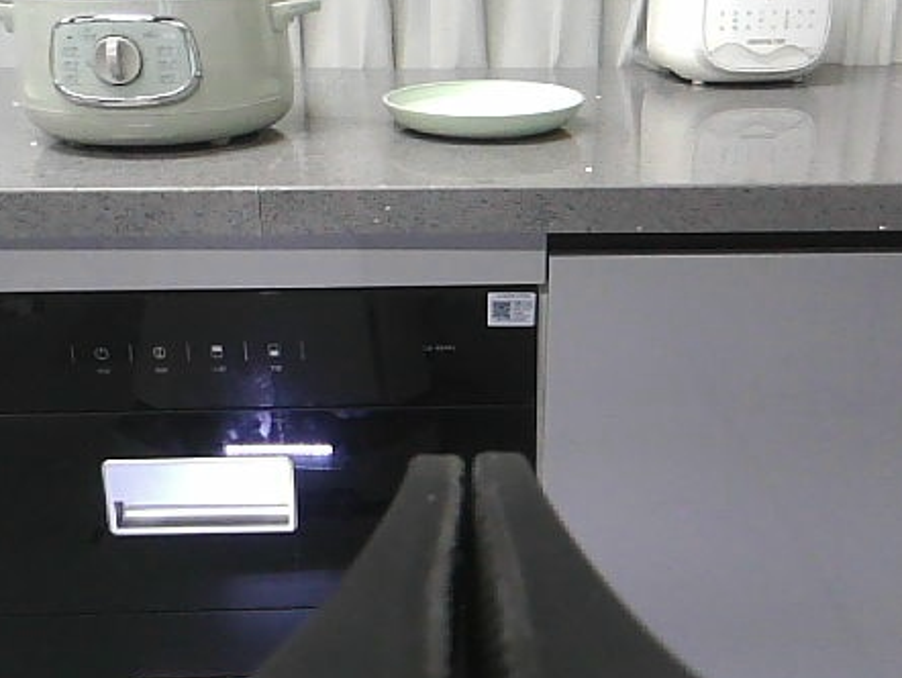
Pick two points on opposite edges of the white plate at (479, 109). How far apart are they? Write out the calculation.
Physical span: about 17.5 cm
Endpoints: (390, 109), (576, 109)
Span in the image = 576 - 390 = 186 px
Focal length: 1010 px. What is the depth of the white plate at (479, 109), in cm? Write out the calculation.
Distance = focal length * physical span / span in the image = 1010 * 17.5 / 186 = 95.0 cm
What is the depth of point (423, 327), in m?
0.849
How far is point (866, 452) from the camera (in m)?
0.889
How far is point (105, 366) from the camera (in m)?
0.854
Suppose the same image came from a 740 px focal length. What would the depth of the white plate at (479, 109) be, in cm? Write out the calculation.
Distance = focal length * physical span / span in the image = 740 * 17.5 / 186 = 69.6 cm
